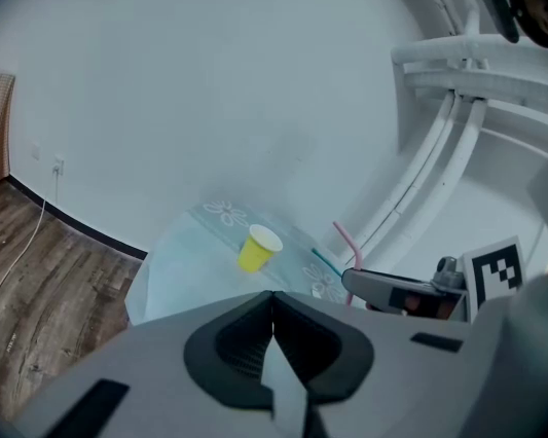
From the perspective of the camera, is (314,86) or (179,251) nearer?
(179,251)

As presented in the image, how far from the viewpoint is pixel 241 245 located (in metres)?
0.36

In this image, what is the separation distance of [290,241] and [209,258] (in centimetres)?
34.7

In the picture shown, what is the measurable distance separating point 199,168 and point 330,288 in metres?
0.72

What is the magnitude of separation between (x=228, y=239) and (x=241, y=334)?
29.5 centimetres

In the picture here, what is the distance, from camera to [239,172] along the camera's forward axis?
2.370ft

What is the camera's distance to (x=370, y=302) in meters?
0.14

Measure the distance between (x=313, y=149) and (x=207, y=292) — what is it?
0.80 m

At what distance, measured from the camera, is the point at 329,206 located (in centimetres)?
97.3

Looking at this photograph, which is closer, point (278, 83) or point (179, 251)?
point (179, 251)

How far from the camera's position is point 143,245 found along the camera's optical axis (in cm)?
75.0

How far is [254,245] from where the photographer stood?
26.7 centimetres

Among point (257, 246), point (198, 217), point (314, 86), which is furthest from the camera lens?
point (314, 86)

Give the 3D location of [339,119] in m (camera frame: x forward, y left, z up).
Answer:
(0.716, -0.356, 0.531)

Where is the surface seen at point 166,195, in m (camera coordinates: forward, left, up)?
(0.669, 0.535, 0.115)

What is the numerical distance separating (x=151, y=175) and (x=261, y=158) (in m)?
0.54

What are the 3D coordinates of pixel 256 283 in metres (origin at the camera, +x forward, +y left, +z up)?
(0.280, 0.032, -0.122)

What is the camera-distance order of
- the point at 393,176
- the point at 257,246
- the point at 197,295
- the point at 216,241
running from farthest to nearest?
the point at 393,176, the point at 216,241, the point at 257,246, the point at 197,295

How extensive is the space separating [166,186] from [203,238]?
1.819 ft

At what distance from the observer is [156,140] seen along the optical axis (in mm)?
539

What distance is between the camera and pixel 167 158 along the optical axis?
592 mm

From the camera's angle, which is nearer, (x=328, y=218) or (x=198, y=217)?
(x=198, y=217)

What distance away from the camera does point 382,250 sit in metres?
0.65
